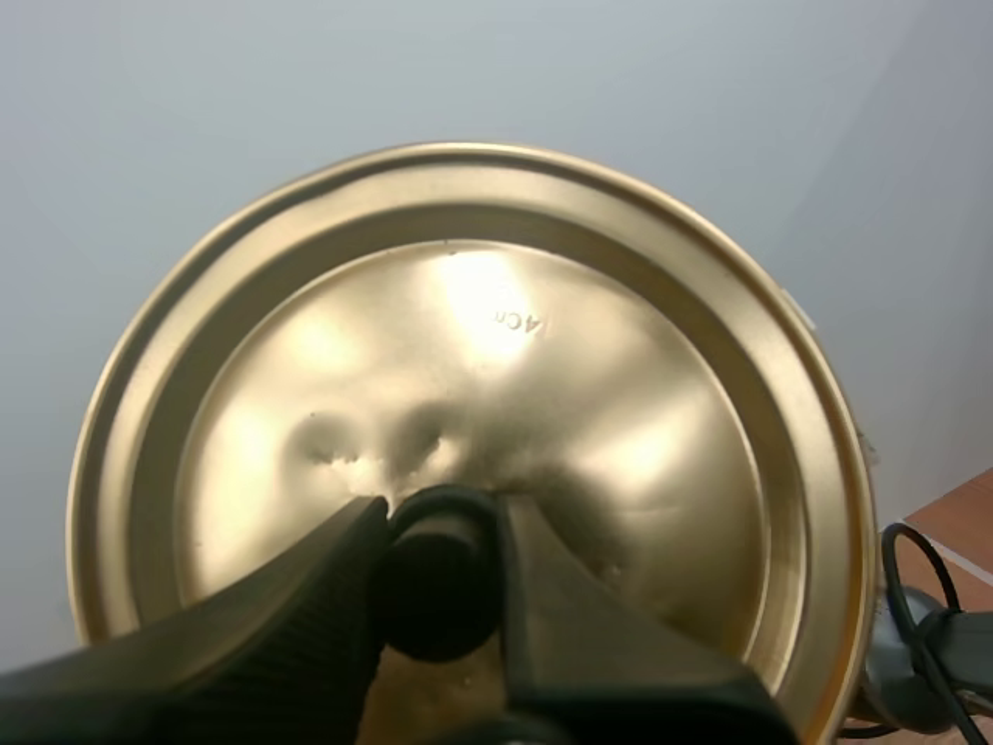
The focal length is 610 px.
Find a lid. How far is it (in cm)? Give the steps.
Location: (464, 340)
Opposite edges: (107, 366), (864, 471)
Size in the image = √((864 - 107)² + (471 - 366)²) = 764 px
True size ≈ 16.7 cm
Distance from the camera = focal length · true size / size in the image = 610 · 16.7 / 764 = 13.3 cm
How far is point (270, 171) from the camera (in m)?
0.393
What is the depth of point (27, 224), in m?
0.363
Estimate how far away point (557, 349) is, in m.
0.139
